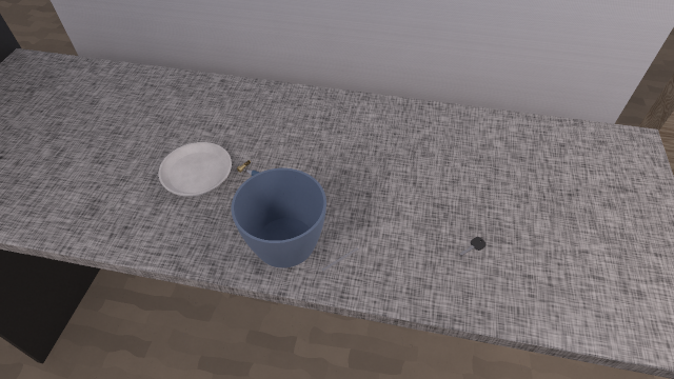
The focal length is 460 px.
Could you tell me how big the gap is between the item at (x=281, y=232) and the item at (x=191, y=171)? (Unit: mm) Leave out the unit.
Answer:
119
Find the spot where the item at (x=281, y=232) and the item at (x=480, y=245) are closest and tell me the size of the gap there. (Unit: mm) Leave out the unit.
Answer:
244
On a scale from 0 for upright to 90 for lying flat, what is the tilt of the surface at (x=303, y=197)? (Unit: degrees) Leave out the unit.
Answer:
12
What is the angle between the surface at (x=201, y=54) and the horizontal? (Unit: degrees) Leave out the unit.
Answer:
90
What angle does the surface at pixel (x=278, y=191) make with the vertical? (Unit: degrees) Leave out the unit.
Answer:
11
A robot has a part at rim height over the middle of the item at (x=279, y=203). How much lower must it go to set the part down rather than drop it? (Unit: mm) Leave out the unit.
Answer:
109
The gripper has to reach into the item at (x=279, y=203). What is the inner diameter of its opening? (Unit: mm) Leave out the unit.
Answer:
143
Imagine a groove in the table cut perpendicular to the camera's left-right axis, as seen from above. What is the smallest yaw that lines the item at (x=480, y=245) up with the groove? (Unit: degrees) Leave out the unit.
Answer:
58
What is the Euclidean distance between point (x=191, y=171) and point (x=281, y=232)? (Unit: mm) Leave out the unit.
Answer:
245
